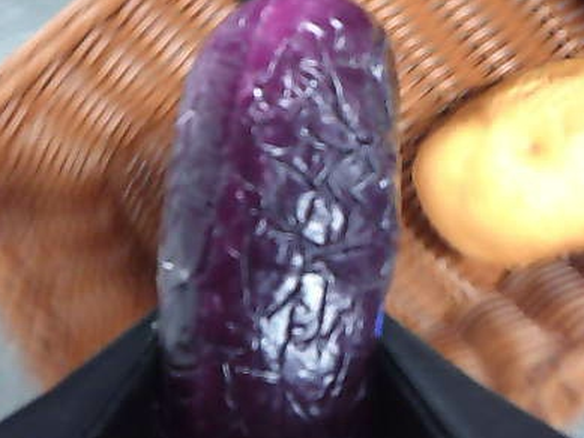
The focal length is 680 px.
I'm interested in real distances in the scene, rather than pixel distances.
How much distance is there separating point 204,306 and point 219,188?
1.5 centimetres

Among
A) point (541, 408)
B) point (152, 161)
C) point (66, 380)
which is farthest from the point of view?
point (152, 161)

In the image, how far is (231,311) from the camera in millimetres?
85

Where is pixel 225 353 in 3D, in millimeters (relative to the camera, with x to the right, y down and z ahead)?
(-8, 17, 85)

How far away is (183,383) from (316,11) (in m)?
0.053

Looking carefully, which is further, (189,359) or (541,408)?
(541,408)

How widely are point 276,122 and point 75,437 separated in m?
0.044

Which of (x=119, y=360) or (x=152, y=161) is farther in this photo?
(x=152, y=161)

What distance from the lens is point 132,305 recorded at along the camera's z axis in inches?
10.26

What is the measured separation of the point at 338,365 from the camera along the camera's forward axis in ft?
0.287

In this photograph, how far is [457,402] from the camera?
3.16 inches

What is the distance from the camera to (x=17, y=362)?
1.420 feet

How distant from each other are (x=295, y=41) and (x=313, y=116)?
0.43 inches

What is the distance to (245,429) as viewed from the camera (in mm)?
85

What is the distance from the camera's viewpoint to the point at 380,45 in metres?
0.099

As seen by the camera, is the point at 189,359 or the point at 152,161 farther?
the point at 152,161

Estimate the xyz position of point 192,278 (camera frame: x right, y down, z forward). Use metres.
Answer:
(-0.013, 0.008, 0.088)

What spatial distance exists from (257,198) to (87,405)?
3.1cm

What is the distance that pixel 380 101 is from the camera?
0.095 meters

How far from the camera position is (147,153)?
28.3 centimetres

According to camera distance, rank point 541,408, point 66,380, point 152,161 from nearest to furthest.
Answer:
point 66,380 < point 541,408 < point 152,161

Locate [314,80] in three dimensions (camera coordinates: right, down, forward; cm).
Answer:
(0.3, -1.9, 9.0)
